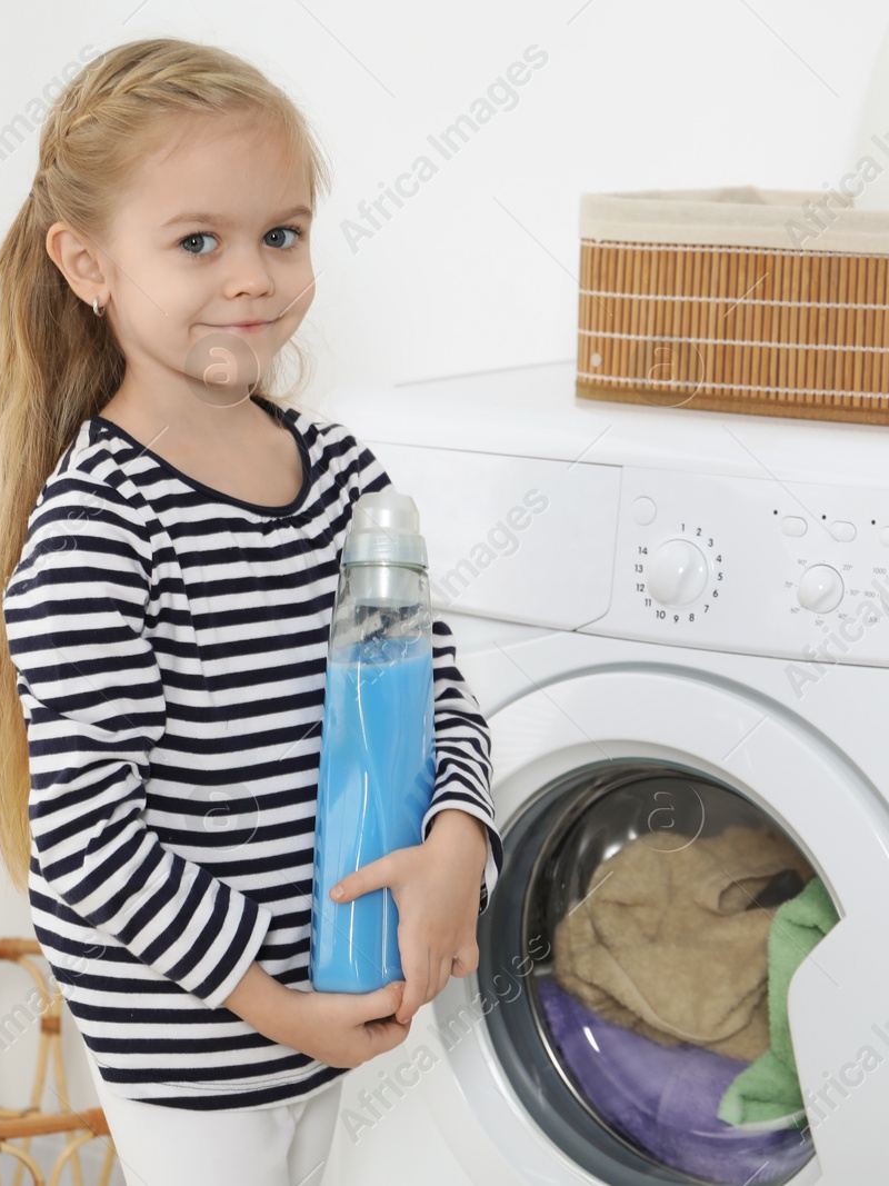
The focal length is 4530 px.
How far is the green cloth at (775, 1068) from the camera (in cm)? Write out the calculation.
Edge pixels: (811, 879), (767, 1129)
Real span ≈ 17.8 cm
Span in the image = sqrt((811 - 767)^2 + (1129 - 879)^2) = 254 px
Depth = focal length * real span / span in the image = 4530 * 17.8 / 254 = 317.5 cm
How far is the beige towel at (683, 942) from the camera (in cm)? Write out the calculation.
Edge pixels: (555, 928), (767, 982)
Real span ≈ 15.6 cm
Span in the image = sqrt((767 - 555)^2 + (982 - 928)^2) = 219 px
Depth = focal length * real span / span in the image = 4530 * 15.6 / 219 = 322.7 cm
